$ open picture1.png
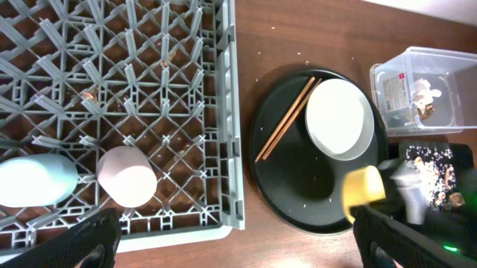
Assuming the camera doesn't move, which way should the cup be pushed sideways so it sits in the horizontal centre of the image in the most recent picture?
right
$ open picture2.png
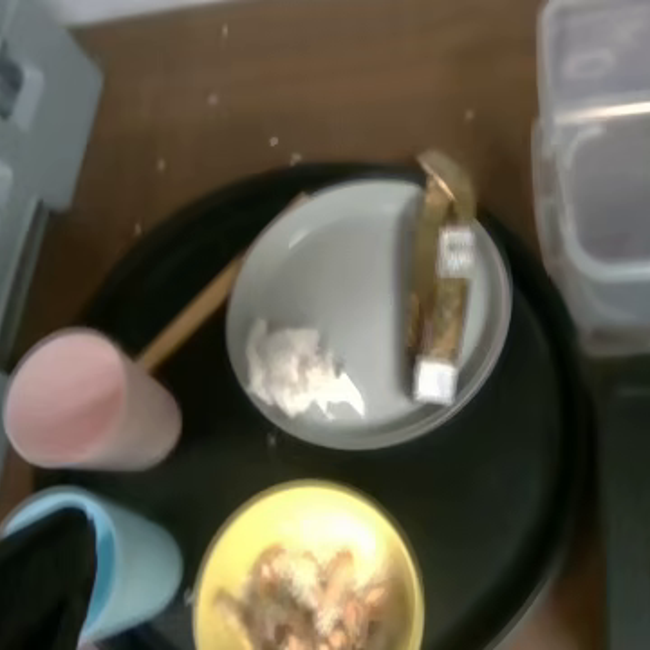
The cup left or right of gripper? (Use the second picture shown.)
left
